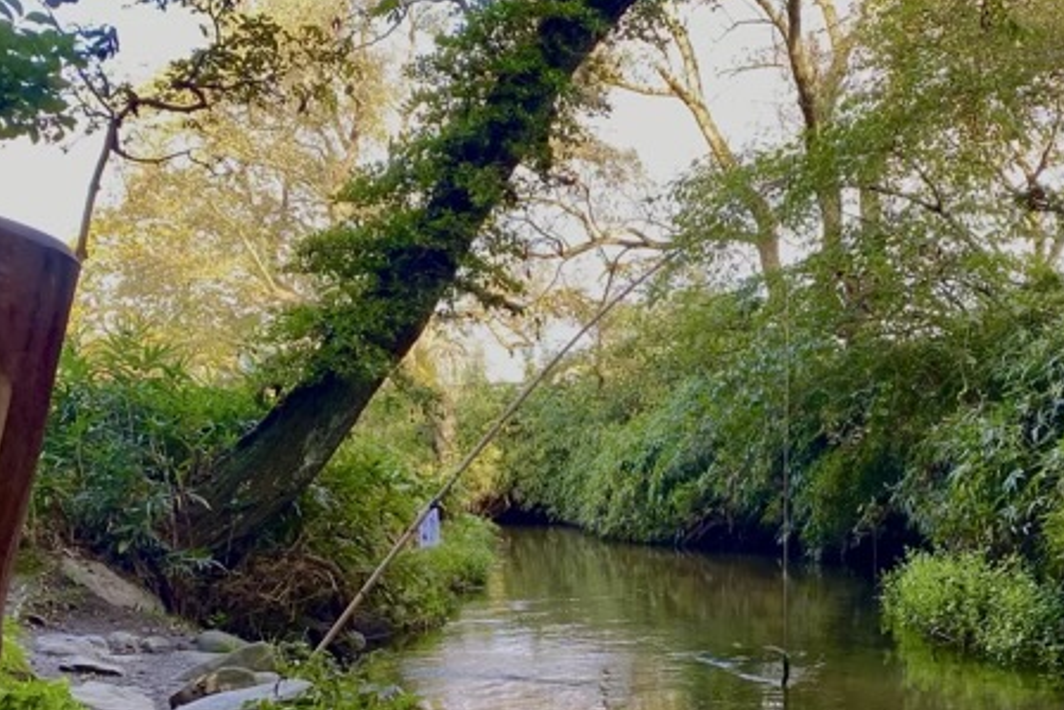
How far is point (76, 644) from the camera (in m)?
4.484
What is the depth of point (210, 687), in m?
3.865
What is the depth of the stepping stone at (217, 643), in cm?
495.7
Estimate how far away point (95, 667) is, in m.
4.168
